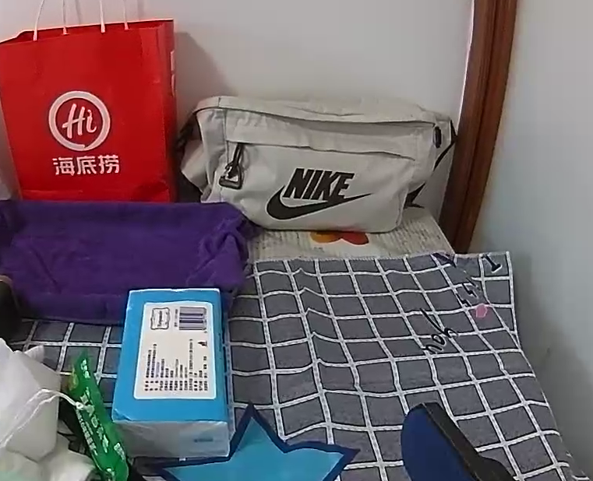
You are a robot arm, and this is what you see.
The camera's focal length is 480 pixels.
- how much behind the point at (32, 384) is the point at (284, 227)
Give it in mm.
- 374 millimeters
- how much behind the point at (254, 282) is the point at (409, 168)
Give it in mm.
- 98 millimeters
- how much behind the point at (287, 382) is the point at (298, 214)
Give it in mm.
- 214 millimeters
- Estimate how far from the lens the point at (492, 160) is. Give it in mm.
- 767 millimeters
